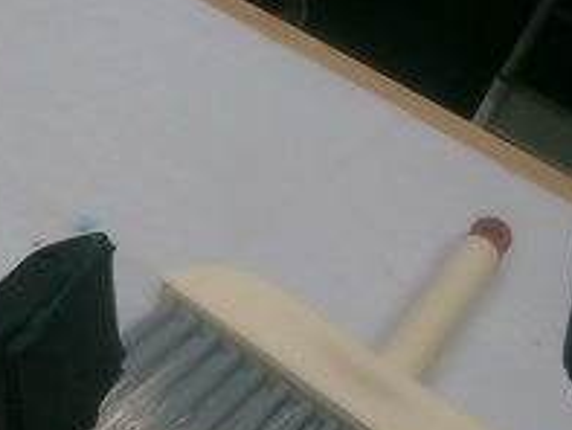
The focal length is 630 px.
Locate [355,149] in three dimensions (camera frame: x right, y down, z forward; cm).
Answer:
(4.2, -3.9, 38.5)

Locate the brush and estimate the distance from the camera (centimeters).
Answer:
(376, 396), 21.0 centimeters

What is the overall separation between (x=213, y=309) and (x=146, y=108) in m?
0.164

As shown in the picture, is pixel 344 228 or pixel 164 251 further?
pixel 344 228

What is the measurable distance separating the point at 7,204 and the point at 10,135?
0.052 meters

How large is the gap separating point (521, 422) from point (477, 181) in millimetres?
193

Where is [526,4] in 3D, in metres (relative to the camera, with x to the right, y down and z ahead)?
(0.585, -0.509, 1.552)

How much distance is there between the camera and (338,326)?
0.834 ft

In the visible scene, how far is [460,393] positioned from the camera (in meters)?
0.245

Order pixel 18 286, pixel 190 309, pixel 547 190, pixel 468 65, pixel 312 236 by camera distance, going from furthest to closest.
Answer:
pixel 468 65 → pixel 547 190 → pixel 312 236 → pixel 190 309 → pixel 18 286

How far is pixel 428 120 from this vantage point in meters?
0.501

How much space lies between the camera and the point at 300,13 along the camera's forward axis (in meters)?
1.965

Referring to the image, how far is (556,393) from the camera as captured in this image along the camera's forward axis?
26.2 cm

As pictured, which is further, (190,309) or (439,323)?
(439,323)

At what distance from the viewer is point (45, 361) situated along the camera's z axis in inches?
2.88

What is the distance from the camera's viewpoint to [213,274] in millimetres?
233

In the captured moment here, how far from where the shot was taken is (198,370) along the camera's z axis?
0.207 meters

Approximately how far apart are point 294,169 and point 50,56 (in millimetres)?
151
